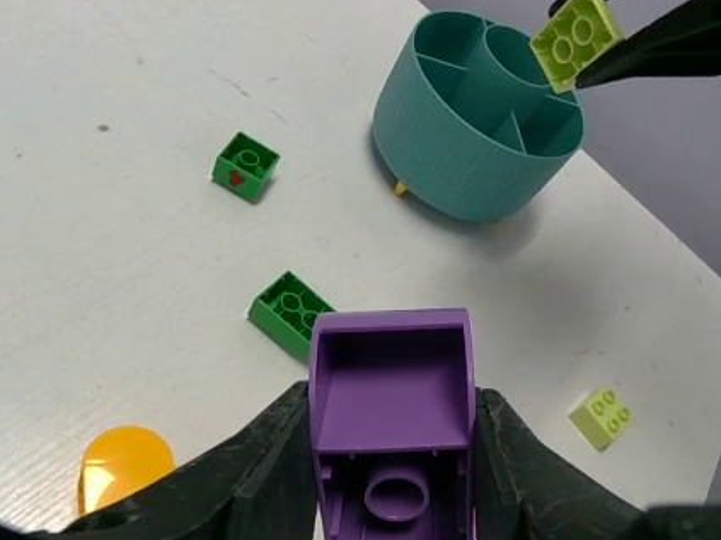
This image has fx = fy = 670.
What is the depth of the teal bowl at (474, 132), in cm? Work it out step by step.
True size ~ 13.7 cm
Edge pixels: (400, 52), (544, 183)
Apparent size = sqrt((544 - 400)**2 + (183 - 52)**2) = 195 px
Distance = focal length * true size / apparent size = 670 * 13.7 / 195 = 47.1 cm
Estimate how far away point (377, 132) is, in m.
0.51
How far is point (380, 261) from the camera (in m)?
0.47
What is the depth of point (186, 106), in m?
0.46
